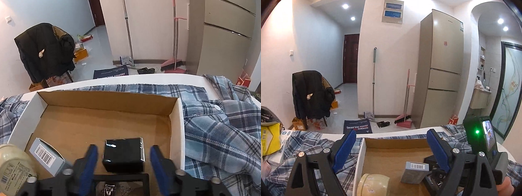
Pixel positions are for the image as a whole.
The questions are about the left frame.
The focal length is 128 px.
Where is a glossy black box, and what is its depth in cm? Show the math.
Position in the image: (123, 156)
Edge pixels: (102, 155), (144, 155)
Size in the image = 144 - 102 = 42 px
Real size ≈ 4.2 cm
Distance = focal length * real size / size in the image = 128 * 4.2 / 42 = 12.8 cm
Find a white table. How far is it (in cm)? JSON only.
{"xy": [143, 79], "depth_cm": 24.1}
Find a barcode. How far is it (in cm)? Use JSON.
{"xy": [47, 158], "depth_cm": 9.4}
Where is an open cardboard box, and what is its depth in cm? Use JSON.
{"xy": [177, 125], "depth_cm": 13.0}
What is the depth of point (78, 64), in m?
1.859
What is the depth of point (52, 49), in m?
1.006
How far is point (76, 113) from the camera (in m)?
0.200
